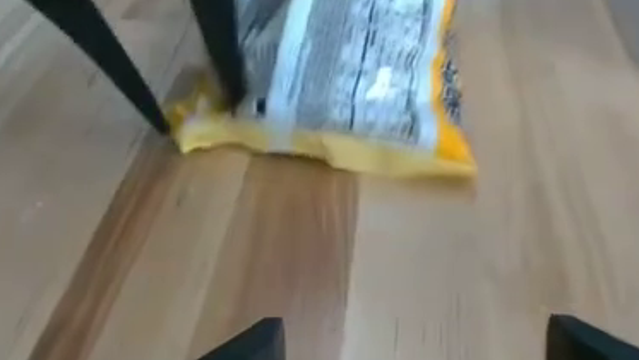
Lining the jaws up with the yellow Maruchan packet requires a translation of 0.02m left and 0.07m up.
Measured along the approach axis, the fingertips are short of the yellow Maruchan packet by 0.17m.
